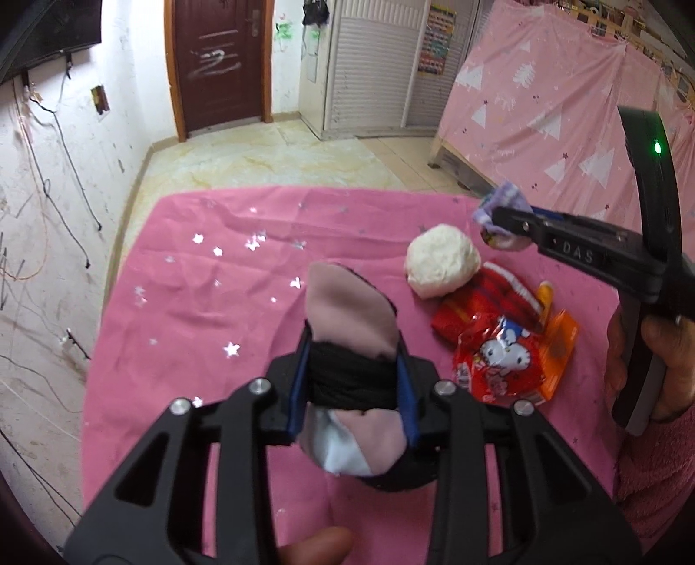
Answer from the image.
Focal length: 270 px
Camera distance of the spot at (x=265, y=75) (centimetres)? 177.8 centimetres or so.
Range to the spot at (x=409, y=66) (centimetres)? Close to 166.2 centimetres.
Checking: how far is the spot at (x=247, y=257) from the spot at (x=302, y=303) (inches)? Looks like 2.5 inches.
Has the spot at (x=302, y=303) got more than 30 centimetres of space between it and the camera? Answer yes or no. no
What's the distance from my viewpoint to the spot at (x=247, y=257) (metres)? I'd say 0.204 metres.
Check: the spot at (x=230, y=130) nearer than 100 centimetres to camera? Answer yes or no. no
